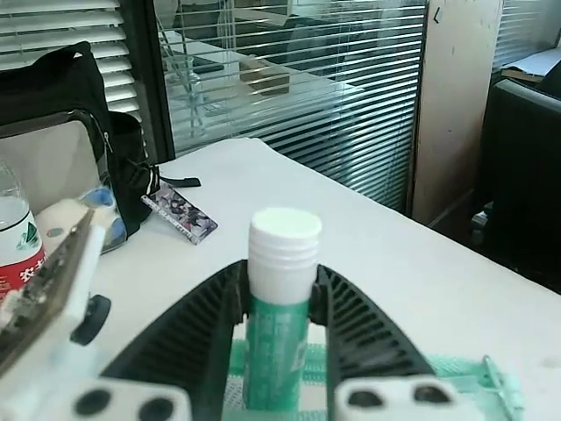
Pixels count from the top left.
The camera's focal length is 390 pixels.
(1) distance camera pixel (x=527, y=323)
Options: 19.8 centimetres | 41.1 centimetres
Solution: 41.1 centimetres
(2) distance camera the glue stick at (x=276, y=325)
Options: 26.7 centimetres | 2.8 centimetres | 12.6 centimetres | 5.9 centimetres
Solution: 12.6 centimetres
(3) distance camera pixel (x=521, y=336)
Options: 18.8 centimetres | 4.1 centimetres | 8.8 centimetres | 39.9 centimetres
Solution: 39.9 centimetres
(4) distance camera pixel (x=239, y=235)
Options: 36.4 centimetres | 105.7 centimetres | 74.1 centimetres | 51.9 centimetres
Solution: 51.9 centimetres
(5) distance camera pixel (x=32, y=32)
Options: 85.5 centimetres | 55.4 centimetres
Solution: 55.4 centimetres
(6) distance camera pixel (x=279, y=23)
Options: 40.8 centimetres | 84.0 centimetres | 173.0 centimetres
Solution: 84.0 centimetres
